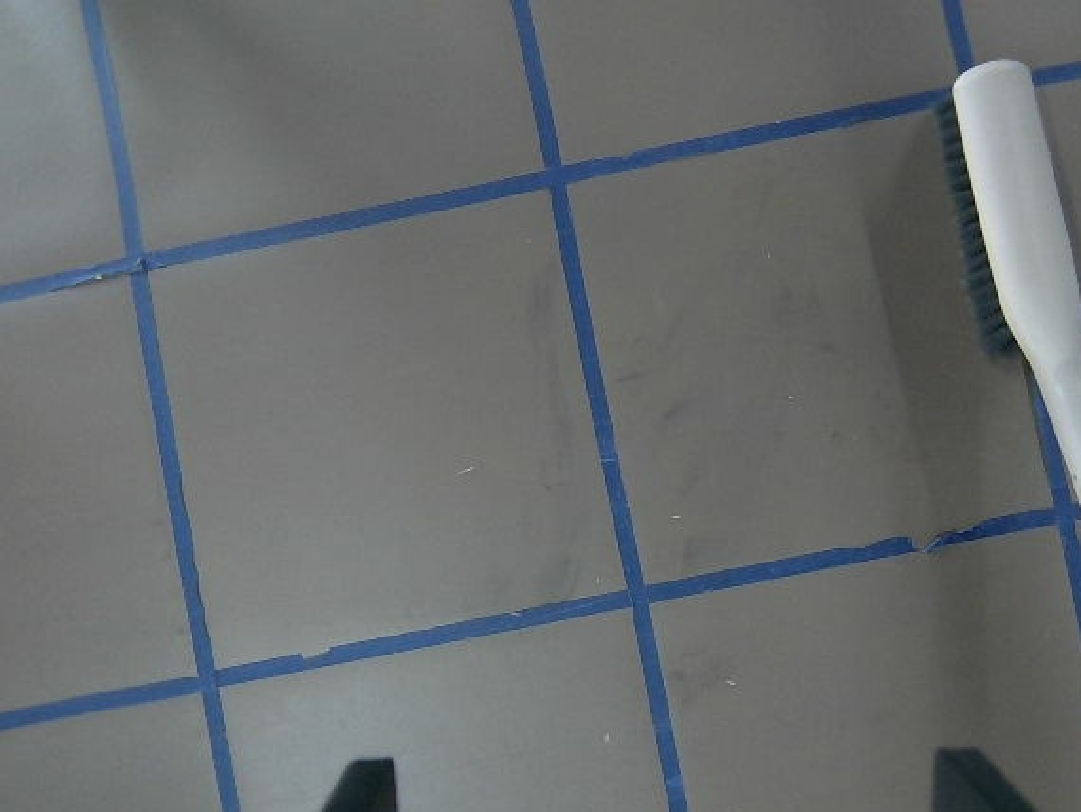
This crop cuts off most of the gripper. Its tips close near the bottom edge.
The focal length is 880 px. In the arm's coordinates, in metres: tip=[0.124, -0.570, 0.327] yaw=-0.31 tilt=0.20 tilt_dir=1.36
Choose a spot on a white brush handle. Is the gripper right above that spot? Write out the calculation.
White brush handle: pixel (1006, 152)
Where the gripper would land: (637, 617)
Error right in the image: about 0.186 m
Error up in the image: about 0.229 m
Image right, in the arm's axes = (cos(yaw), sin(yaw)) = (cos(-0.31), sin(-0.31)) = (0.952, -0.305)
Image up, in the arm's axes = (-sin(yaw), cos(yaw)) = (0.305, 0.952)
Move = error right * image right + error up * image up = 0.186 * (0.952, -0.305) + 0.229 * (0.305, 0.952) = (0.247, 0.161) m
New position = tip + move = (0.124, -0.570) + (0.247, 0.161) = (0.371, -0.409) m
Distance to move = sqrt(0.247^2 + 0.161^2) = 0.295 m
Lined up (within 0.02 m)? 0.295 >= 0.02, so no
